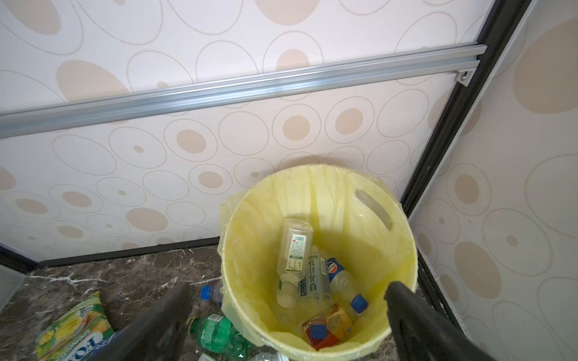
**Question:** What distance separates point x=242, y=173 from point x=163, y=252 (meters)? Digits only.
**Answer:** 0.369

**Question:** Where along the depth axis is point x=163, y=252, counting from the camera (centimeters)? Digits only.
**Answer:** 61.8

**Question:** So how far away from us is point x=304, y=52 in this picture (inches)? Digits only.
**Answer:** 12.9

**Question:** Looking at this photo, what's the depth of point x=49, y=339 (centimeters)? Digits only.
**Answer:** 46.1

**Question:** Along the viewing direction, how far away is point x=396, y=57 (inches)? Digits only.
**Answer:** 13.0

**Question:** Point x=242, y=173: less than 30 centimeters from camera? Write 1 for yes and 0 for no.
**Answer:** 0

